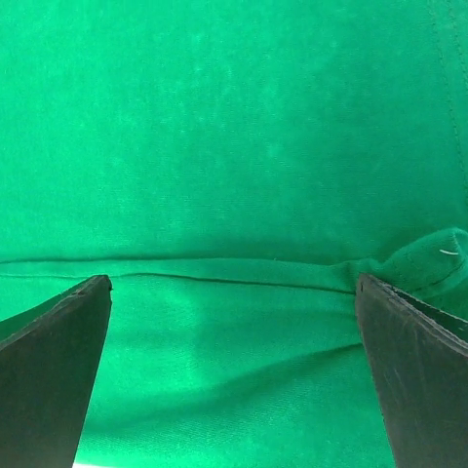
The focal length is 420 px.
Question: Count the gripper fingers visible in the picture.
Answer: There are two gripper fingers.

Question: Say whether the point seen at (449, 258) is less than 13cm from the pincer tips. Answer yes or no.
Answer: yes

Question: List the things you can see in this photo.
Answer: Green fabric and two dark gripper fingers are in view.

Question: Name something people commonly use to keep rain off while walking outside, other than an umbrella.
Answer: A raincoat

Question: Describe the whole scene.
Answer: A bright green piece of cloth fills nearly the whole view, with a long fold or seam running across it and a raised, bunched part at the right. Two dark gripper fingers reach in from the lower left and lower right corners.

